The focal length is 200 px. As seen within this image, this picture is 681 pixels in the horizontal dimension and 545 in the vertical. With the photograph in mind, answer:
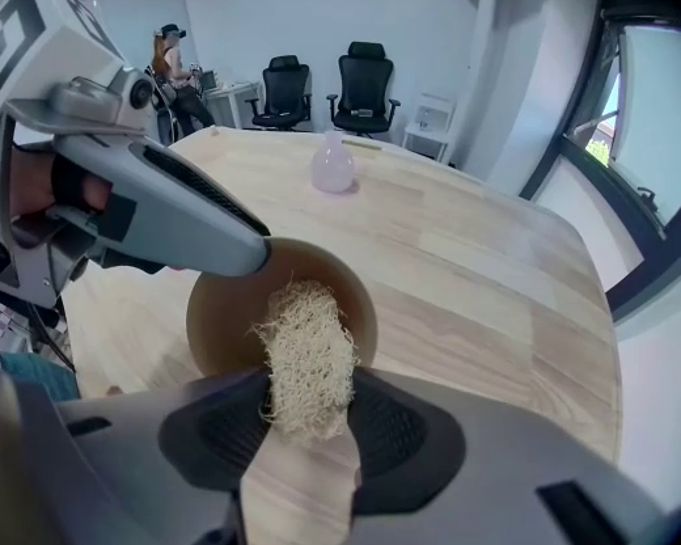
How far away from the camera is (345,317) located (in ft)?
0.382

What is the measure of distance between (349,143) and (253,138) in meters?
0.298

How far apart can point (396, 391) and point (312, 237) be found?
8.93 inches

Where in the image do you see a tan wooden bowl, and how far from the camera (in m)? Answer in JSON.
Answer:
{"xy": [225, 313], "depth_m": 0.110}

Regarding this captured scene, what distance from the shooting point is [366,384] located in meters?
0.081

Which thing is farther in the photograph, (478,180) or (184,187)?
(478,180)

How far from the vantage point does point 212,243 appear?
74 millimetres

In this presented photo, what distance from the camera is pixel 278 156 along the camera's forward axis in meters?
0.417

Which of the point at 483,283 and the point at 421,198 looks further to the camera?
the point at 421,198

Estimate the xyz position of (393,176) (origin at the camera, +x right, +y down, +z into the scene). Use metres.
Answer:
(0.113, -0.197, 0.384)

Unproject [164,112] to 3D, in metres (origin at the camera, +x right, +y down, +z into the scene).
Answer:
(-1.773, -1.719, 1.221)

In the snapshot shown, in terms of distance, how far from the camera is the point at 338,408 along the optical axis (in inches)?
3.23

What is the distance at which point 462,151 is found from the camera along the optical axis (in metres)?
1.667

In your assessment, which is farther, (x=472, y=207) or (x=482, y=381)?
(x=472, y=207)

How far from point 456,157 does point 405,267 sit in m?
2.206

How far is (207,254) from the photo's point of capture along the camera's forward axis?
0.075m

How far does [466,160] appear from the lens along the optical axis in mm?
1586

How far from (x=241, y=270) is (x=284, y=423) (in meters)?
0.078
